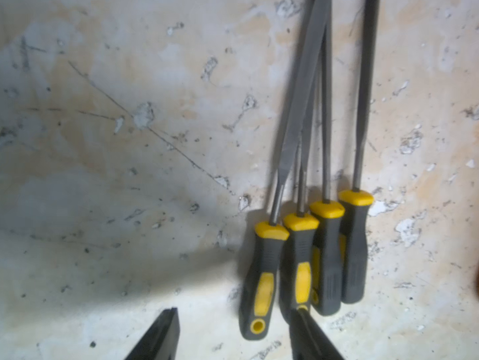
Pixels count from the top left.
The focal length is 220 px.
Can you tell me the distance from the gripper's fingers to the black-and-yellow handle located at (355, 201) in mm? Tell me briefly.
It's 78 mm.
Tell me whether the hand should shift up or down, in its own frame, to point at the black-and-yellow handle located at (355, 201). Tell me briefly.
Go up.
